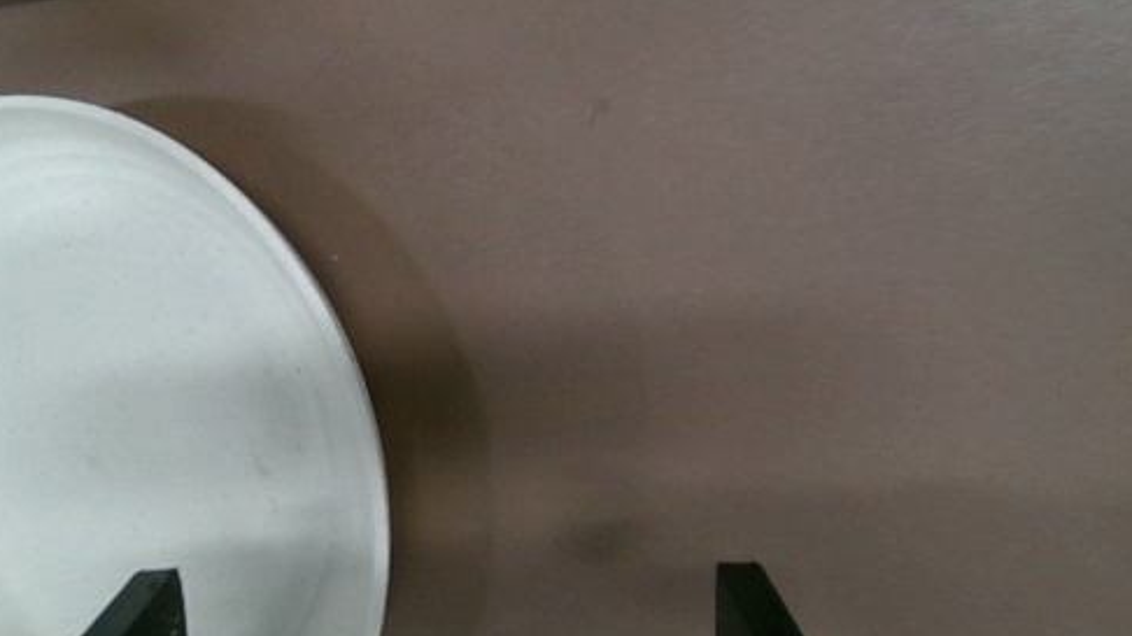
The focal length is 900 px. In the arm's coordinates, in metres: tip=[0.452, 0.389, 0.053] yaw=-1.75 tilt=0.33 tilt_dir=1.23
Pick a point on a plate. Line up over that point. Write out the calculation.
Plate: pixel (57, 373)
Spot straight below the gripper: (528, 500)
Gap right in the image ≈ -0.130 m
Gap up in the image ≈ 0.024 m
Image right, in the arm's axes = (cos(yaw), sin(yaw)) = (cos(-1.75), sin(-1.75)) = (-0.178, -0.984)
Image up, in the arm's axes = (-sin(yaw), cos(yaw)) = (0.984, -0.178)
Move = gap right × image right + gap up × image up = -0.130 × (-0.178, -0.984) + 0.024 × (0.984, -0.178) = (0.047, 0.124) m
New position = tip + move = (0.452, 0.389) + (0.047, 0.124) = (0.499, 0.513) m
Distance to move = √(0.047² + 0.124²) = 0.133 m
Lined up to begin with (within 0.02 m)? 0.133 ≥ 0.02, so no
